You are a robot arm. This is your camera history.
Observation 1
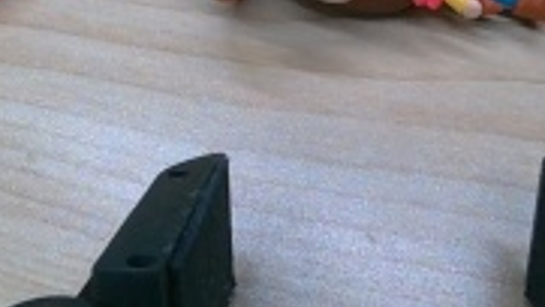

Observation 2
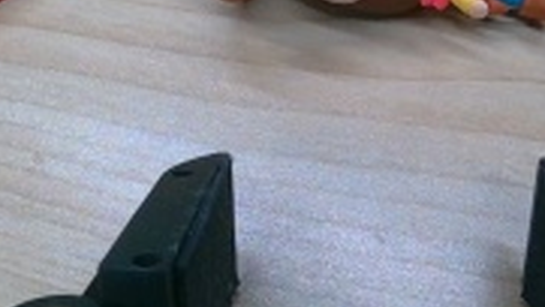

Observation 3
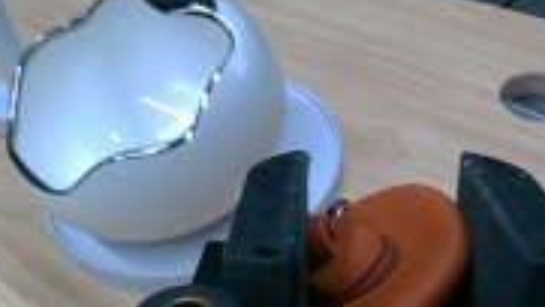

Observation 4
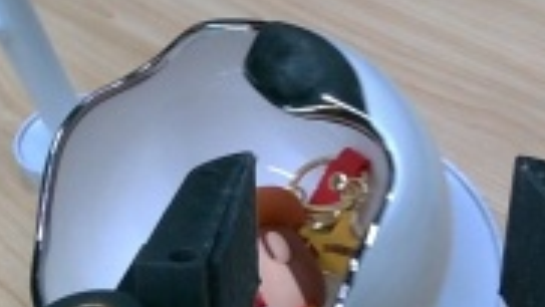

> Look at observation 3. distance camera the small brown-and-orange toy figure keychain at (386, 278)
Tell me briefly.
Looks like 3.7 inches.
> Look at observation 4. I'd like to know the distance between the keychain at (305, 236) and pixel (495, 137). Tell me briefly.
4.9 inches
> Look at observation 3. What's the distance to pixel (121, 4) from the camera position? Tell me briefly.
I'd say 13.2 inches.
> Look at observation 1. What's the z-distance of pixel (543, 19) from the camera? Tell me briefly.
I'd estimate 5.2 inches.
